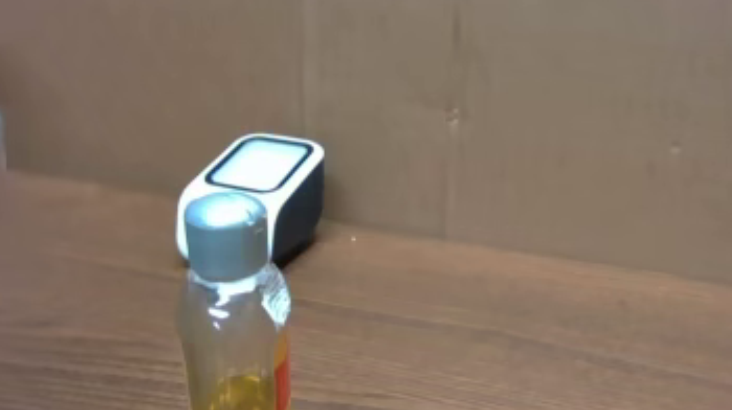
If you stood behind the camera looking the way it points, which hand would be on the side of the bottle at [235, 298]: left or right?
Left.
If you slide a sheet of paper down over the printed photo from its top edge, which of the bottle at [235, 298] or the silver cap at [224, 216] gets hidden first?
The silver cap.
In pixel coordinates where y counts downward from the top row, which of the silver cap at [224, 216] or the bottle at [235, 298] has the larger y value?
The bottle.
